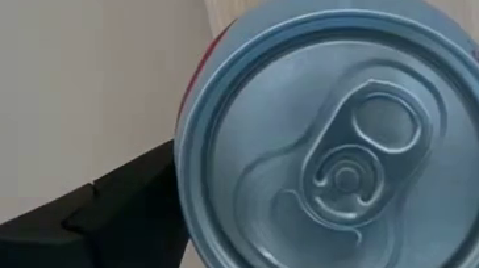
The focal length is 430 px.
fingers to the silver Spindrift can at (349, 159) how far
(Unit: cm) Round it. roughly 4 centimeters
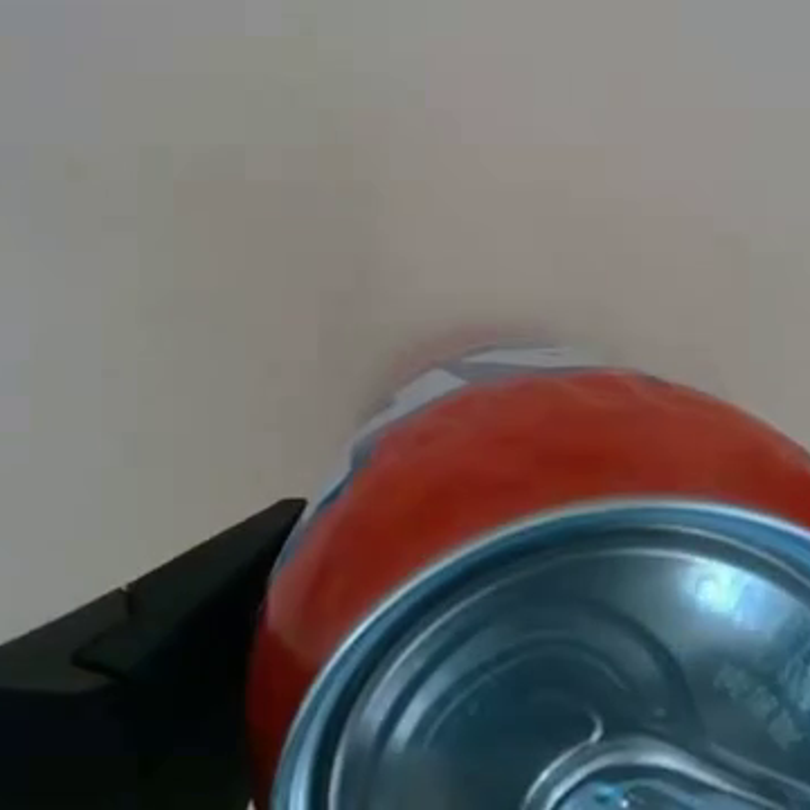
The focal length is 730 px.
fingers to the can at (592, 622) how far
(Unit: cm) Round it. roughly 4 centimeters
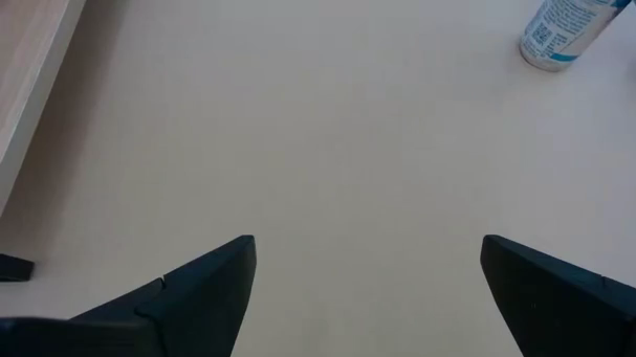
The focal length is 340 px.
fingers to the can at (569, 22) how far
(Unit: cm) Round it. roughly 28 centimeters
